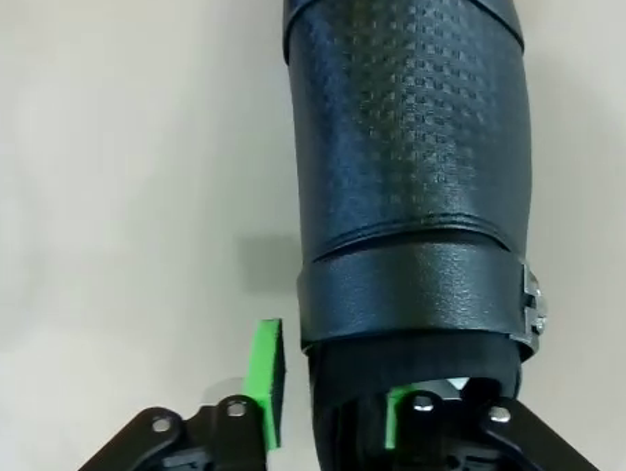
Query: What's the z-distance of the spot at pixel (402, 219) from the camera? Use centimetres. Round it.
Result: roughly 12 cm
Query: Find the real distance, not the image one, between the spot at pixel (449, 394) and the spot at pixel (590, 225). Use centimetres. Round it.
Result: roughly 13 cm
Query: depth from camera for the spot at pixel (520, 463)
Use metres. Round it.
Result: roughly 0.08 m
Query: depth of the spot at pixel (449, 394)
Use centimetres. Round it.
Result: roughly 11 cm
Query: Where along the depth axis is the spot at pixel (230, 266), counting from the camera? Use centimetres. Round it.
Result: roughly 22 cm
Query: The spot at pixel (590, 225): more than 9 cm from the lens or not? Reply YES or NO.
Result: YES
